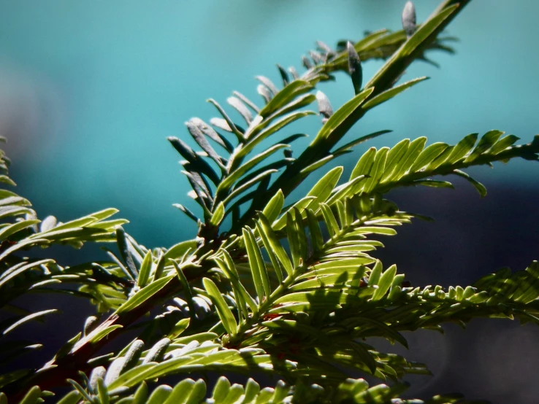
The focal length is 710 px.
[request] Longest visible extent of the green leaflet at pixel [272, 131]? Give it in cm.
[reply] 2.0 cm.
[request] depth from camera for the green leaflet at pixel [272, 131]
Give it in cm.
[reply] 16.3 cm.
